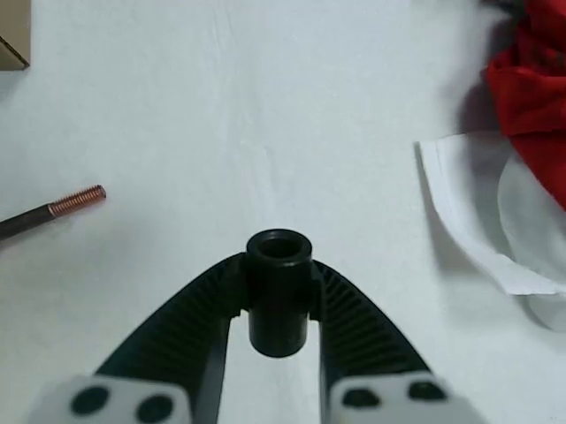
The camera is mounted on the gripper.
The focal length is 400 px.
Which of the spot at pixel <129, 200> and the black sleeve near <279, 309> is the camera farther from? The spot at pixel <129, 200>, by depth.
For the log: distance between the black sleeve near <279, 309> and the spot at pixel <440, 182> (cm)? A rough figure will do. About 17cm apart.
What distance separates the spot at pixel <234, 62> from the camera (cm)? A rough figure will do. It's roughly 25cm from the lens.
Does the gap between the lens and the spot at pixel <411, 395> exceed 15cm? True or false? false
Camera distance of the spot at pixel <303, 46> (cm)? A rough figure will do. About 26cm from the camera.
How far from the camera would you say the spot at pixel <60, 144> is (cm)? A rough figure will do. The spot at pixel <60, 144> sits about 24cm away.
Distance of the spot at pixel <60, 144> relative to the spot at pixel <411, 395> (cm)? A rough figure will do. That's roughly 24cm.
